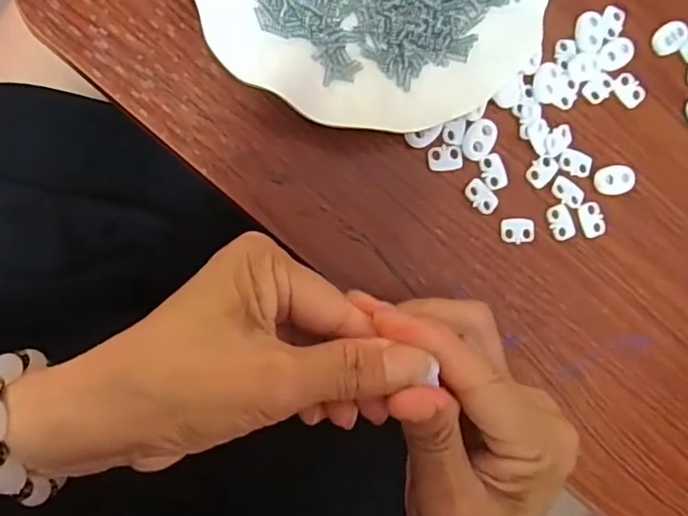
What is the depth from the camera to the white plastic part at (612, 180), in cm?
32.0
